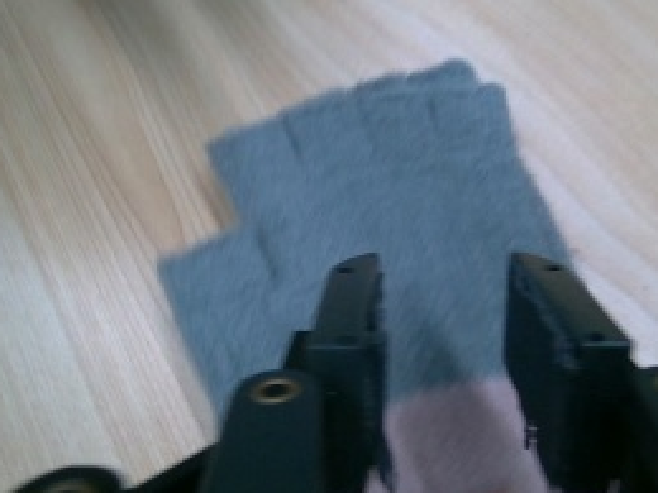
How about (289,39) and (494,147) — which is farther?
(289,39)

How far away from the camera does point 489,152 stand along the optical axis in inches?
6.80

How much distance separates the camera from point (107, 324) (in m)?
0.173

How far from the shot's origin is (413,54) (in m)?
0.203

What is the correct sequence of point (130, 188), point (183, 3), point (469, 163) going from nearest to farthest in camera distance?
point (469, 163) → point (130, 188) → point (183, 3)

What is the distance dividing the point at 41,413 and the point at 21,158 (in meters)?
0.088

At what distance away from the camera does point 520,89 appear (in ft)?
0.630

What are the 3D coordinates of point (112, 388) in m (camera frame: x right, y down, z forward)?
(-0.062, 0.041, 0.166)

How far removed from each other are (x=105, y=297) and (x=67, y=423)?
38mm

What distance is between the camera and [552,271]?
0.089 metres

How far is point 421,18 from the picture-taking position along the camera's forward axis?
0.686 ft

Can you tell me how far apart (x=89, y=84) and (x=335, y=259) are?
0.119 meters

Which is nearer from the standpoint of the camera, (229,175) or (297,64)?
(229,175)

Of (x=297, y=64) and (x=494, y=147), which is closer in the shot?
(x=494, y=147)

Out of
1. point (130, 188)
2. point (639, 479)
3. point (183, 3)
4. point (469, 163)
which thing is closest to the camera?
point (639, 479)

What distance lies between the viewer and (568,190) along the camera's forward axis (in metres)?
0.175

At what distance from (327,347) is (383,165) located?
10.6cm

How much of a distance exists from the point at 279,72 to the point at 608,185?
4.82 inches

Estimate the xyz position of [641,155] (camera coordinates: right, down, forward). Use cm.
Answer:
(10.7, -3.1, 17.7)

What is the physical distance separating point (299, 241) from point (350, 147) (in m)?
0.036

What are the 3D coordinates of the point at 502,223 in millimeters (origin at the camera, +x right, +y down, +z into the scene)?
(52, -7, 161)

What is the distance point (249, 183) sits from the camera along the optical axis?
0.170m

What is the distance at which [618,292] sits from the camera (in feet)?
0.525
